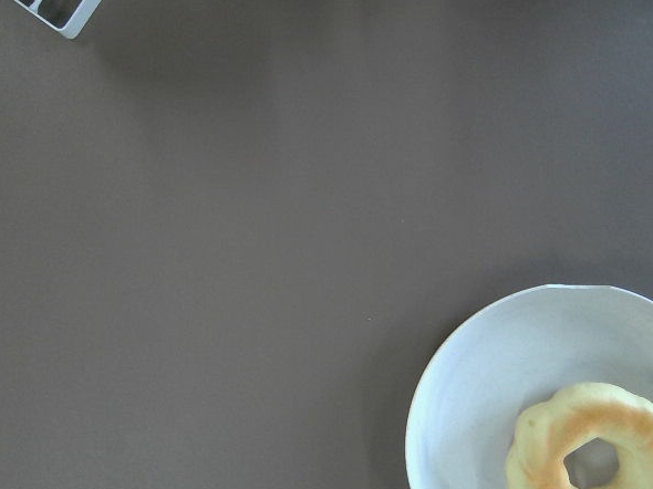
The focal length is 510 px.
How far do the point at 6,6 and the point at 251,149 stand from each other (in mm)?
184

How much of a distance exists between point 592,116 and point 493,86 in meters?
0.065

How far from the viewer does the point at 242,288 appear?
1.083 feet

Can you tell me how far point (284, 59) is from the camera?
328 mm

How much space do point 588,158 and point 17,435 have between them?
410 mm

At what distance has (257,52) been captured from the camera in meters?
0.328

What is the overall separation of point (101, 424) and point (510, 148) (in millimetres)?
318

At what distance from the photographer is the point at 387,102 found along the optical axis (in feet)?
1.075

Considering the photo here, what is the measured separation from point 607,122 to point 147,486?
37.6 cm

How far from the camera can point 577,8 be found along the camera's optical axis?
0.326 meters

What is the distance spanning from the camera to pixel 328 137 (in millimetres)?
328

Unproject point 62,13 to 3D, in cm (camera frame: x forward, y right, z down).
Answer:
(32.3, -16.7, -14.6)

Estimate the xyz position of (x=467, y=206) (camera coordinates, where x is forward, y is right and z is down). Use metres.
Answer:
(0.329, 0.089, -0.024)

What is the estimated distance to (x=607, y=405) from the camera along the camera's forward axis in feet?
0.989

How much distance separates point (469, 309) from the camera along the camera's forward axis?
331 mm

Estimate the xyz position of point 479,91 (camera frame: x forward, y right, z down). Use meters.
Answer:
(0.327, 0.096, -0.096)

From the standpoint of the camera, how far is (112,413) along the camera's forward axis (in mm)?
332

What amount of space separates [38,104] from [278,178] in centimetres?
16.2
